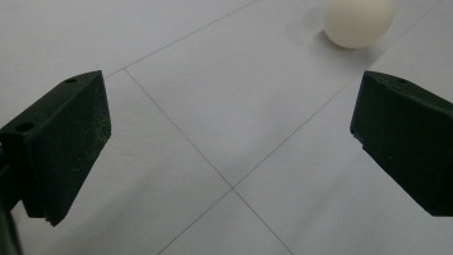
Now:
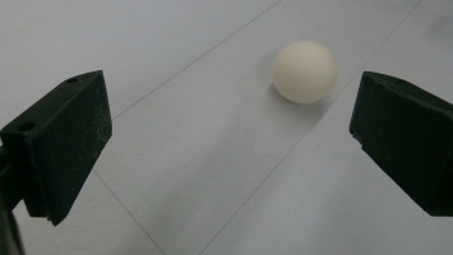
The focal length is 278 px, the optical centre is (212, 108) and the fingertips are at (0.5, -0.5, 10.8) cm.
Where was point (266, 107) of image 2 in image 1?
[314, 53]
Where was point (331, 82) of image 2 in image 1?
[386, 25]
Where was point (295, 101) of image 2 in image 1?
[346, 46]
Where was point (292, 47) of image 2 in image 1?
out of view
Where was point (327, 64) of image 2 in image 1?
[383, 6]
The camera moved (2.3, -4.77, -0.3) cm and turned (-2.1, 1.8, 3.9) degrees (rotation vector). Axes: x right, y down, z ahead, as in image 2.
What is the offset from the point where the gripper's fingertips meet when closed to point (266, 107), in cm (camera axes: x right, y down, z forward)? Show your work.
In image 1: (314, 53)
Lens distortion: small
With the camera's turn undone = (314, 53) rotated by (2.1, -1.8, -3.9) degrees = (301, 36)
Shift in y = 36 - 107 = -71 px
Pixels from centre = 36 - 108 = -72 px
Depth = (focal length * move down - pixels from centre * move ahead) / shift = (278 * (-4.77) - (-72) * (-0.3)) / (-71) = (-1326.06 - 21.6) / (-71) = -1347.66 / (-71) = 19.0 cm
Right of the camera = (x - centre x) * depth / focal length = (266 - 212) * 19.0 / 278 = 3.7 cm
Down from the camera = (y - centre y) * depth / focal length = (107 - 108) * 19.0 / 278 = -0.1 cm
Offset = (right, down, depth) - fingertips = (3.7, -0.1, 19.0) - (0.5, -0.5, 10.8) = (3.2, 0.4, 8.2) cm
If I closed now, would that point be between the fingertips? no
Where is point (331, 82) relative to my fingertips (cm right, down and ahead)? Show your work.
In image 1: (386, 25)
Lens distortion: small
With the camera's turn undone = (386, 25) rotated by (2.1, -1.8, -3.9) degrees = (370, 4)
Shift in y = 4 - 82 = -78 px
Pixels from centre = 4 - 108 = -104 px
Depth = (focal length * move down - pixels from centre * move ahead) / shift = (278 * (-4.77) - (-104) * (-0.3)) / (-78) = (-1326.06 - 31.2) / (-78) = -1357.26 / (-78) = 17.4 cm
Right of the camera = (x - centre x) * depth / focal length = (331 - 212) * 17.4 / 278 = 7.4 cm
Down from the camera = (y - centre y) * depth / focal length = (82 - 108) * 17.4 / 278 = -1.6 cm
Offset = (right, down, depth) - fingertips = (7.4, -1.6, 17.4) - (0.5, -0.5, 10.8) = (6.9, -1.1, 6.6) cm
If I closed now, would that point be between the fingertips? no
